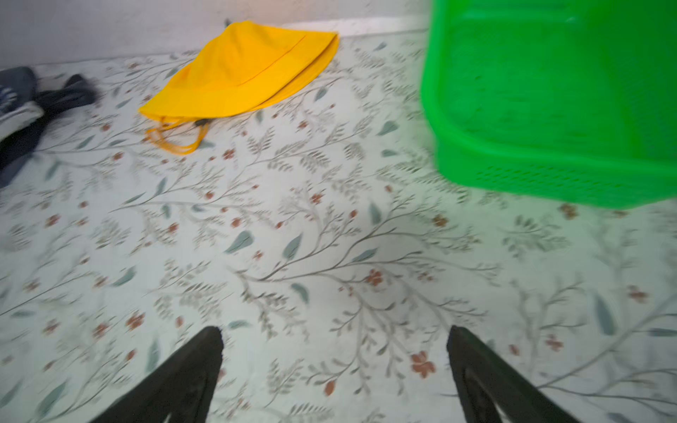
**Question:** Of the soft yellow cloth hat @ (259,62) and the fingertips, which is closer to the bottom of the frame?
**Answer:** The fingertips are closer to the bottom edge than the soft yellow cloth hat @ (259,62).

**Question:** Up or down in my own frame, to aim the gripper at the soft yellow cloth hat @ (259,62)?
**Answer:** Go up.

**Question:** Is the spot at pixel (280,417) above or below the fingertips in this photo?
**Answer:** The spot at pixel (280,417) appears below the fingertips in the photo.

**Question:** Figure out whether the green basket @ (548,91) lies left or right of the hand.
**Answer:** Right!

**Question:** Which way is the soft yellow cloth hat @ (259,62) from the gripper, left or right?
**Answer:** Hmm, left.

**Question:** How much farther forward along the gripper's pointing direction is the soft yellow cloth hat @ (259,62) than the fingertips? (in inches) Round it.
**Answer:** About 15 in along the axis.

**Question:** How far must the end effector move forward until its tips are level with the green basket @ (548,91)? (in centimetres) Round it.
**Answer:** The green basket @ (548,91) is 28 cm ahead.

